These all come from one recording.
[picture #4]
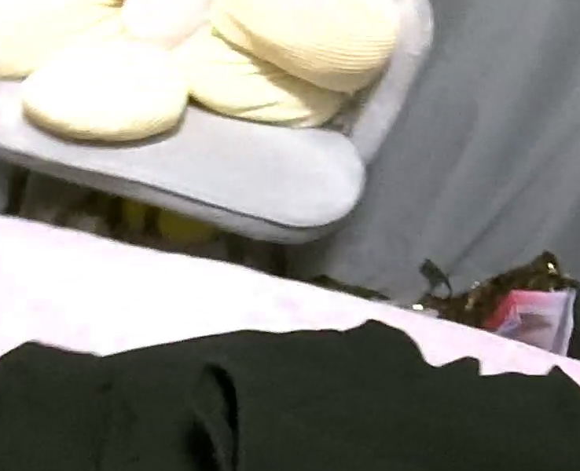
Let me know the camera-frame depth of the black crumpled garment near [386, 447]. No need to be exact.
Somewhere near 23 centimetres.
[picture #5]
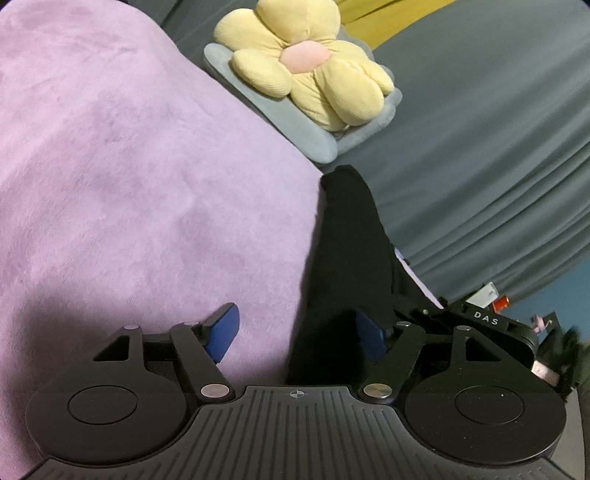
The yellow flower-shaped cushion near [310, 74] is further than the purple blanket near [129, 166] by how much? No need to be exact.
My estimate is 48 centimetres.
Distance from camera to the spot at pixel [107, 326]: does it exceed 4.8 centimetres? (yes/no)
Yes
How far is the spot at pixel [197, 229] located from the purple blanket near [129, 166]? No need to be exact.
Approximately 6 centimetres.
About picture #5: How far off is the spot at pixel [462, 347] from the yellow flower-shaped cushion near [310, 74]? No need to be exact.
Close to 73 centimetres.
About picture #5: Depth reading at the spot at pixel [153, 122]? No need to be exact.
17 centimetres or so.
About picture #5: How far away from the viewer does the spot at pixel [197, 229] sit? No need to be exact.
It's roughly 17 centimetres from the lens.
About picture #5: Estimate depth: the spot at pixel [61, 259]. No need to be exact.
It's roughly 10 centimetres from the lens.
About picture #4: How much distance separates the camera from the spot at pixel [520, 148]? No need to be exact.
95 centimetres or so.
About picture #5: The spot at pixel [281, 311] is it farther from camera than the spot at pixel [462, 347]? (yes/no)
Yes
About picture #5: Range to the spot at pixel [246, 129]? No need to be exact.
It's roughly 30 centimetres from the lens.
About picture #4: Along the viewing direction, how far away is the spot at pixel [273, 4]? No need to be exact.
That's 57 centimetres.
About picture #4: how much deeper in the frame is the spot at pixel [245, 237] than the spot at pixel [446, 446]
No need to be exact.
34 centimetres.
